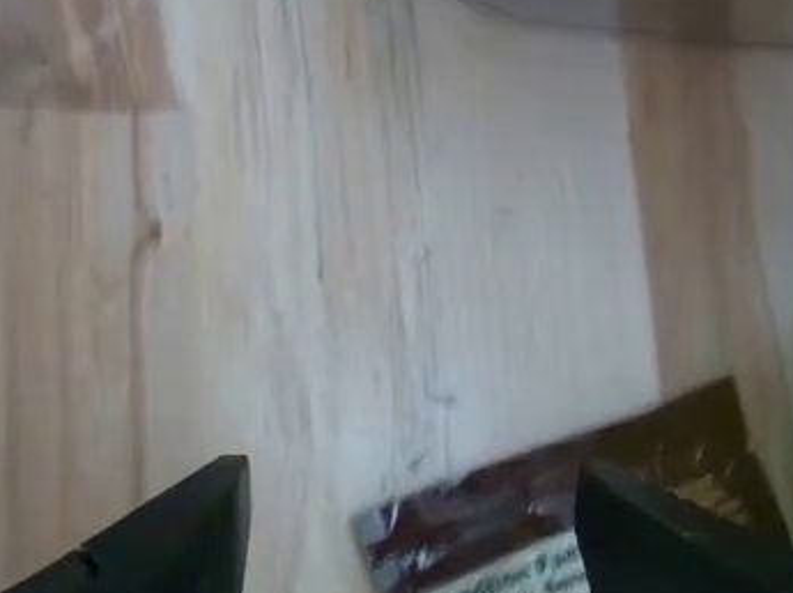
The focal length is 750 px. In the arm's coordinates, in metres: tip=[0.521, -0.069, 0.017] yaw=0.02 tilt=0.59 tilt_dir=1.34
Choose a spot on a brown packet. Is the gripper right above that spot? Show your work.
Brown packet: at (467, 543)
Spot straight below the gripper: (384, 497)
Gap right in the picture ≈ 0.015 m
Gap up in the picture ≈ -0.008 m
Picture right, in the arm's axes = (cos(yaw), sin(yaw)) = (cos(0.02), sin(0.02)) = (1.000, 0.020)
Picture up, in the arm's axes = (-sin(yaw), cos(yaw)) = (-0.020, 1.000)
Move = gap right * picture right + gap up * picture up = 0.015 * (1.000, 0.020) + (-0.008) * (-0.020, 1.000) = (0.015, -0.008) m
New position = tip + move = (0.521, -0.069) + (0.015, -0.008) = (0.536, -0.077) m
Distance to move = sqrt(0.015^2 + (-0.008)^2) = 0.017 m
Lined up (within 0.02 m)? 0.017 < 0.02, so yes
